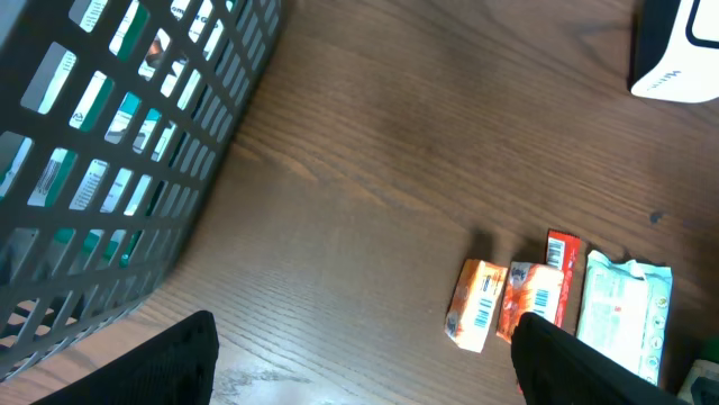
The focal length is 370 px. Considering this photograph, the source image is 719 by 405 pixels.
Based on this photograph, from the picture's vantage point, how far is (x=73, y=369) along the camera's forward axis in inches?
13.59

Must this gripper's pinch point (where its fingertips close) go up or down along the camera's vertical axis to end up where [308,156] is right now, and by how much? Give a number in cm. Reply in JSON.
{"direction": "up", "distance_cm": 8.1}

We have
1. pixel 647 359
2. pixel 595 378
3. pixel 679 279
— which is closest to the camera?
pixel 595 378

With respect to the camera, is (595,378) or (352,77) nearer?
(595,378)

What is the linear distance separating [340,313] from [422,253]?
99mm

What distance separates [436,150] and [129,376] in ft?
1.13

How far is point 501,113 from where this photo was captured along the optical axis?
380 mm

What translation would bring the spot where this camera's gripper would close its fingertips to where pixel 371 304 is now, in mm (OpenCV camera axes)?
(10, 65, 260)

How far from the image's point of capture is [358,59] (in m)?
0.38

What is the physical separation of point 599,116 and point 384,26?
0.807ft

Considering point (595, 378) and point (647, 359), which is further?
point (647, 359)

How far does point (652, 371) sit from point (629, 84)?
11.30 inches

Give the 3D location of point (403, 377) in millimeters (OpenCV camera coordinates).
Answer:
(40, 167, 348)

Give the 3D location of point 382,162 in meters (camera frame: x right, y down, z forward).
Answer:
(0.021, -0.041, 0.372)

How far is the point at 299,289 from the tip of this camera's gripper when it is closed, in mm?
273

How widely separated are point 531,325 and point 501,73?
35.8 centimetres

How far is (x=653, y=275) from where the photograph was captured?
13.82 inches

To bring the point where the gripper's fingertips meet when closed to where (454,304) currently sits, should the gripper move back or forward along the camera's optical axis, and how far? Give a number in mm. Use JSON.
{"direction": "forward", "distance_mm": 247}

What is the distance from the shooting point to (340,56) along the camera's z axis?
384 mm

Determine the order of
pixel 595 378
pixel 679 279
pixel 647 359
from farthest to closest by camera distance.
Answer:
1. pixel 679 279
2. pixel 647 359
3. pixel 595 378

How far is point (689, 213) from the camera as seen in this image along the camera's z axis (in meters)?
0.37

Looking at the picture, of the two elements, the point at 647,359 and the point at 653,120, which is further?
the point at 653,120

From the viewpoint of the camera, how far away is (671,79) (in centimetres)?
34.8

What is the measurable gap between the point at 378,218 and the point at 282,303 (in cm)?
12.4

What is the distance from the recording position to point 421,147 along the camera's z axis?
14.72 inches

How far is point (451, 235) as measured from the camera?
1.195 ft

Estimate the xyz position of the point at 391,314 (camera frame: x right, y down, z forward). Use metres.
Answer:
(0.028, 0.108, 0.355)
